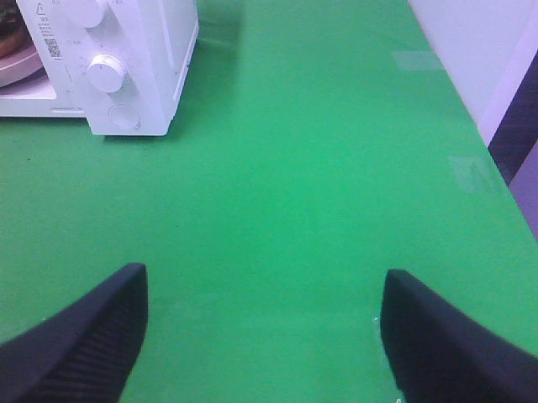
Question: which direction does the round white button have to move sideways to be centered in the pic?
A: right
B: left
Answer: A

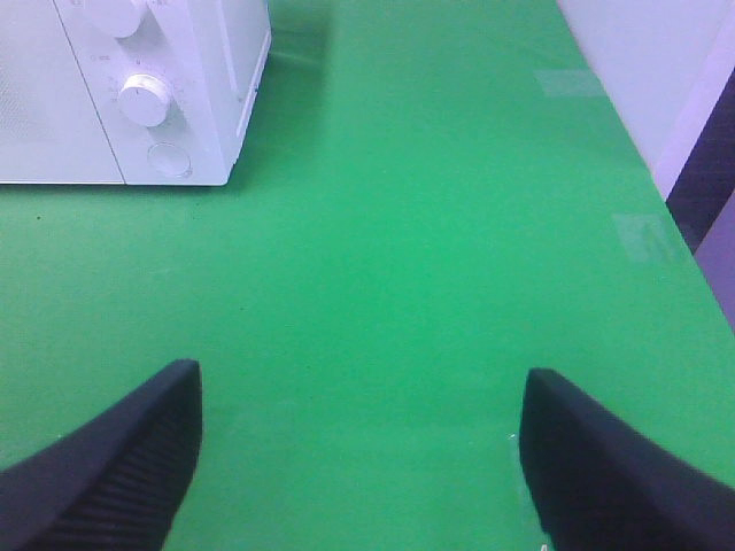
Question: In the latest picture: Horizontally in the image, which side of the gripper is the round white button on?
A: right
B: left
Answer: B

